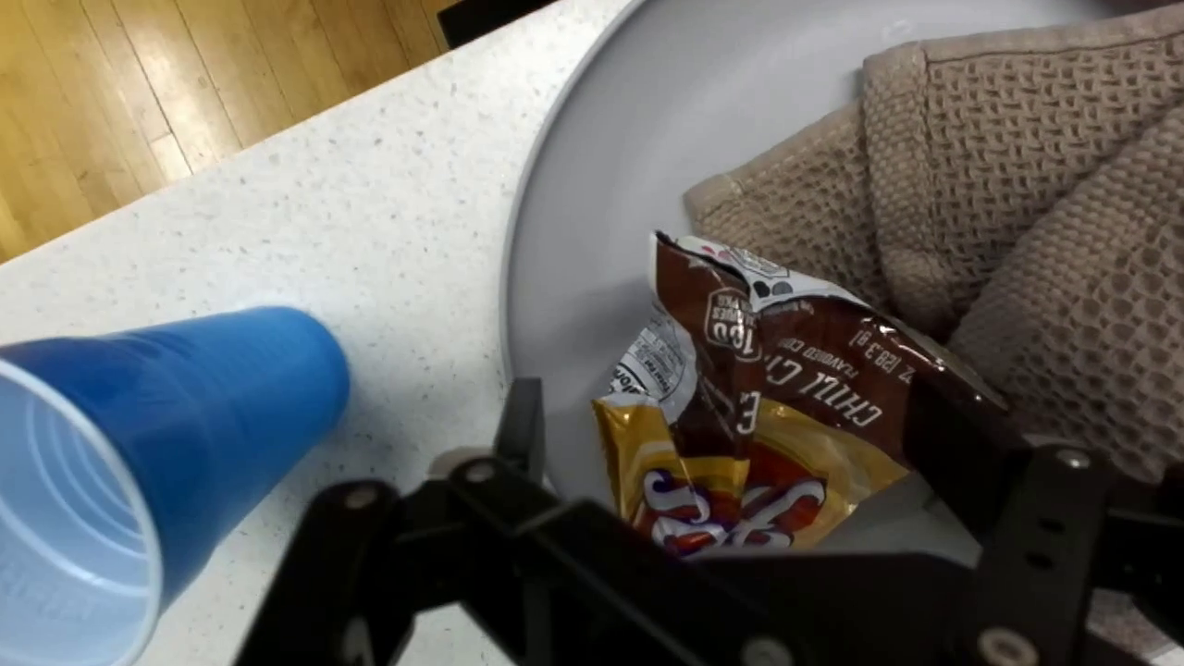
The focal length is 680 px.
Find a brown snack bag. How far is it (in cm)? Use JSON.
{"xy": [750, 410], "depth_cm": 17.8}
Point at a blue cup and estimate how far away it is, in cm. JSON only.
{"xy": [162, 417], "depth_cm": 16.8}
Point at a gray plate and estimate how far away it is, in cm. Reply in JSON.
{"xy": [709, 75], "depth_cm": 21.3}
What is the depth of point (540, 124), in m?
0.231
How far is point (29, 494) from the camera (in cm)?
20.5
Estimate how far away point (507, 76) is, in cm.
22.9
